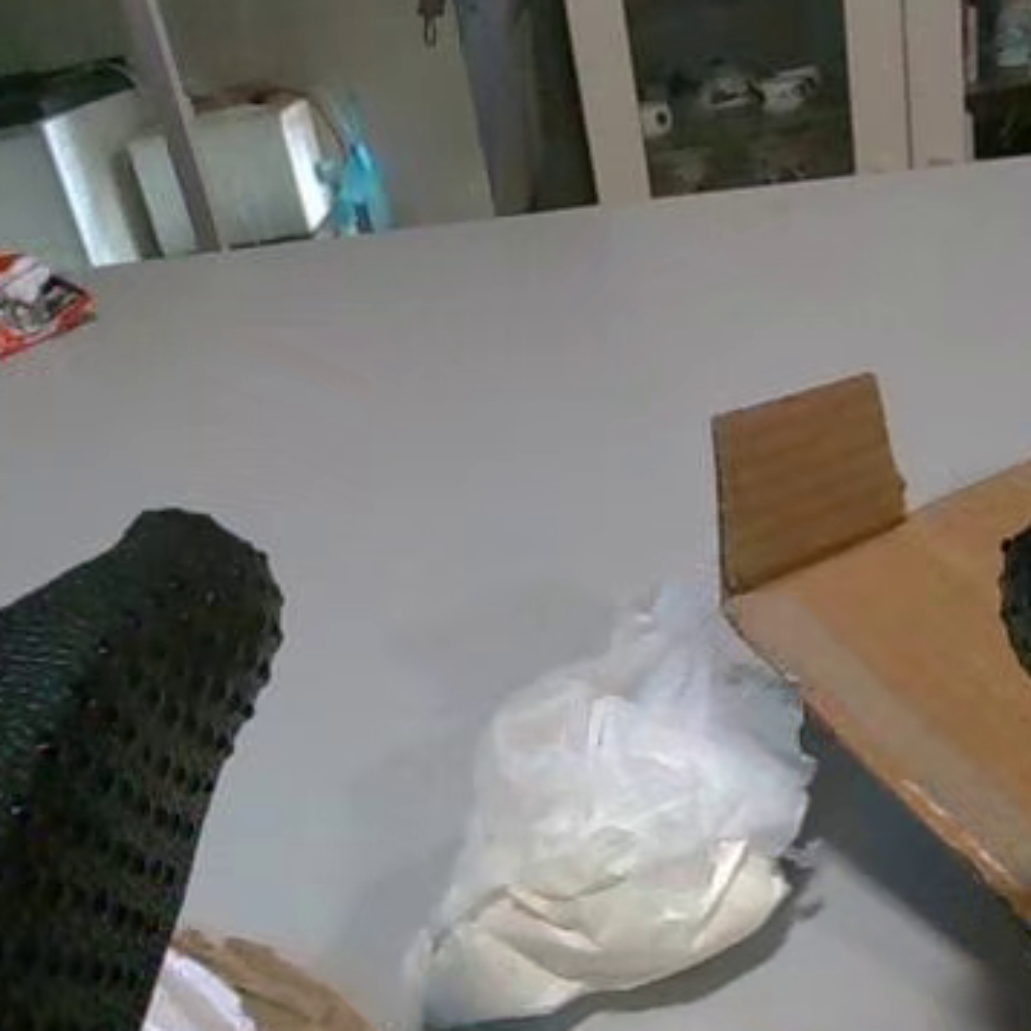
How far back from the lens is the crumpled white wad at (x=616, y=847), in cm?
16.0 cm.

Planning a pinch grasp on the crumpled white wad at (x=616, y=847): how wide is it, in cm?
4.4 cm.

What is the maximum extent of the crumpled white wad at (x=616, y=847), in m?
0.068 m.

